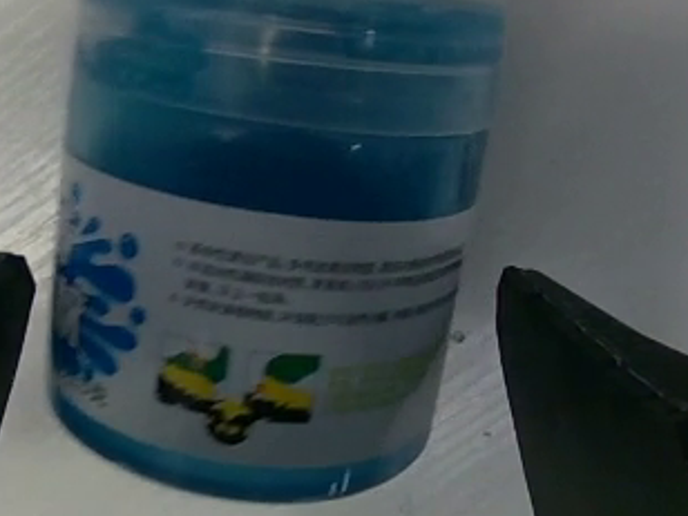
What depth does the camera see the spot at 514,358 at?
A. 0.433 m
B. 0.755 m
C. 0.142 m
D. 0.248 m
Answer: C
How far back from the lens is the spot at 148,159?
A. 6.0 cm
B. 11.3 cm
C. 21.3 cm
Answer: B
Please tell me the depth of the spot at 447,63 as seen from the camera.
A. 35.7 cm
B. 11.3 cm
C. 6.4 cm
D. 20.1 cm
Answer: B
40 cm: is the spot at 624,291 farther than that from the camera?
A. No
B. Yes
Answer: A
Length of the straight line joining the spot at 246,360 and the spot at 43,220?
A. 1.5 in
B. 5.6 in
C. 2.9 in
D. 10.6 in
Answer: C
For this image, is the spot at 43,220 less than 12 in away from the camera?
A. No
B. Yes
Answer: B
